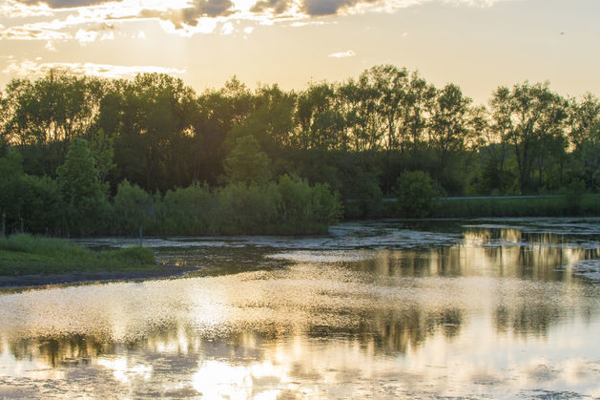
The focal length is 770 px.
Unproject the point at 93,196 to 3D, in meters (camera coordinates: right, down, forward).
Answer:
(-14.03, -0.24, 50.99)

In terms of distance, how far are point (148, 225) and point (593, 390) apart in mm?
42404

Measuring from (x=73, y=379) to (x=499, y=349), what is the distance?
8271 millimetres

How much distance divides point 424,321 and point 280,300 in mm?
5109

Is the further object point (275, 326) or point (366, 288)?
point (366, 288)

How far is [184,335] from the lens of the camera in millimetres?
16749

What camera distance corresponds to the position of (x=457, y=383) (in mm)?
12623

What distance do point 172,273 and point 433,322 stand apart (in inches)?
547

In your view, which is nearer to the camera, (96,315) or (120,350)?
(120,350)

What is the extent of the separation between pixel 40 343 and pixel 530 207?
227 feet

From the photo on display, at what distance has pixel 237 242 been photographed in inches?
1858

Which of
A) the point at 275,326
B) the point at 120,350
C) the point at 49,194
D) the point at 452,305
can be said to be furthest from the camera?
the point at 49,194

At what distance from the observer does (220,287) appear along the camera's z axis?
2546 centimetres

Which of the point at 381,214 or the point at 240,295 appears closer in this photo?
the point at 240,295

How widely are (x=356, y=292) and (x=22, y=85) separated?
63987 mm

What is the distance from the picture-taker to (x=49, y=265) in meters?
29.1

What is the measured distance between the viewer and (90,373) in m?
12.9

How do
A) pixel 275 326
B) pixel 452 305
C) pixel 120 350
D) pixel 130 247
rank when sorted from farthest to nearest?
pixel 130 247
pixel 452 305
pixel 275 326
pixel 120 350

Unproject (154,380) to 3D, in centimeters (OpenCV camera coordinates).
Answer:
(-245, 303, 1261)

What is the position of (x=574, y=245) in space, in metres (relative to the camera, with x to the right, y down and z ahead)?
(14.54, 2.48, 41.86)

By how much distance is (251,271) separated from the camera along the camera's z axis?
30416mm

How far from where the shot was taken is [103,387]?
1202 centimetres

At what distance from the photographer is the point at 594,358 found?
14.7 meters
